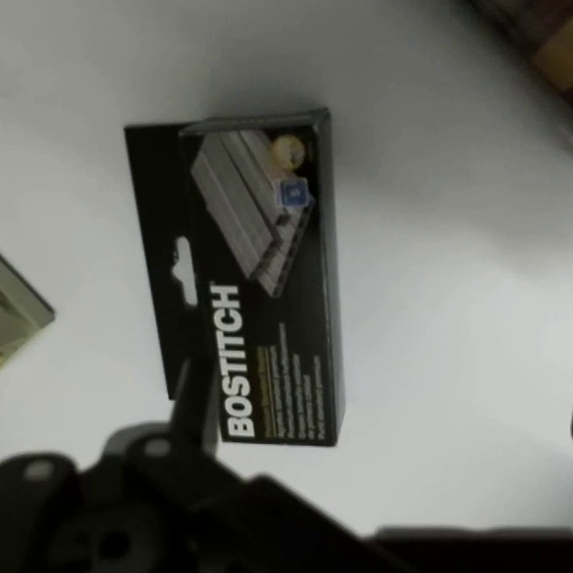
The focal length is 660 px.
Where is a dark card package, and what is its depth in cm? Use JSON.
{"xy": [230, 174], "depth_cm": 19.9}
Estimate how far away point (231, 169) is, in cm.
19.9
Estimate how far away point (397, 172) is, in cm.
22.0
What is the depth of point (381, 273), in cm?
23.5
